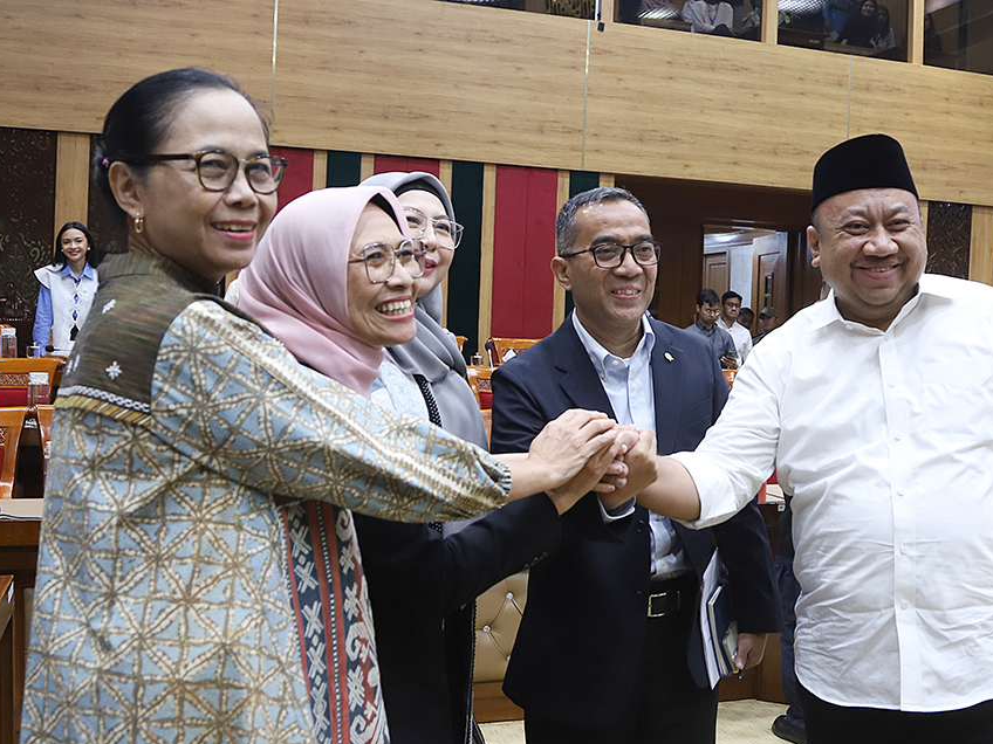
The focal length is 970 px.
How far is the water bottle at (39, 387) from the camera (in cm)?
431.6
